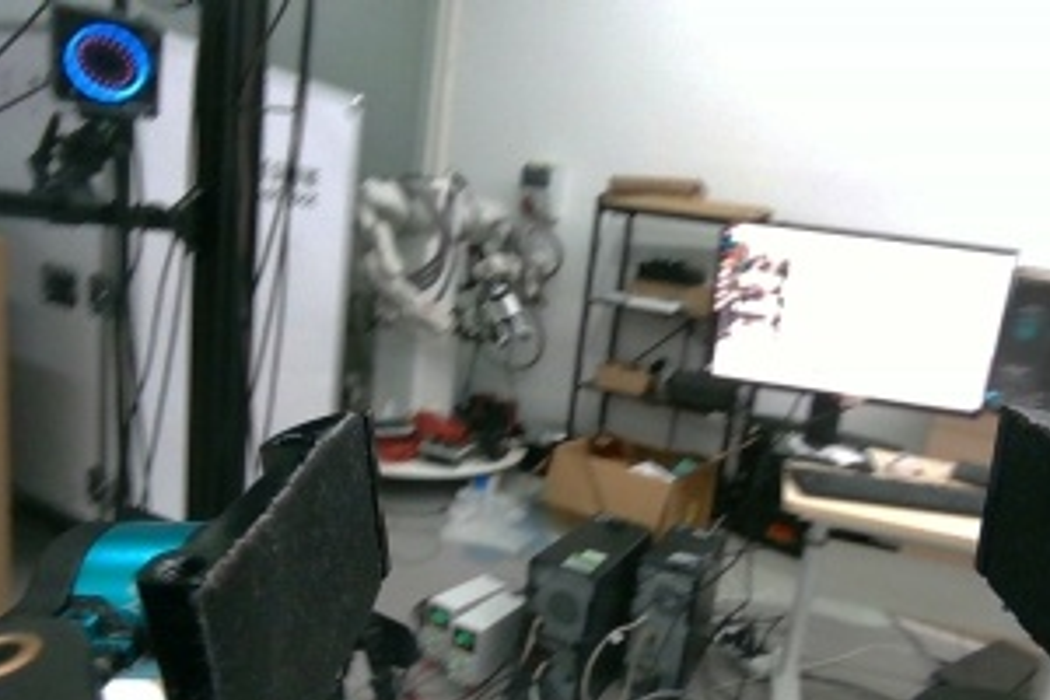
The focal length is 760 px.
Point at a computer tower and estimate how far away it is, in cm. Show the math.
Position in the image: (670, 600)
Opposite edges: (662, 688), (685, 528)
Size in the image = √((685 − 662)² + (688 − 528)²) = 162 px
True size ≈ 42.3 cm
Depth = focal length × true size / size in the image = 760 × 42.3 / 162 = 198.4 cm
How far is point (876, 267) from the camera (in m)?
1.68
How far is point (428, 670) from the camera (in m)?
1.86
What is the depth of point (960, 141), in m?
2.75
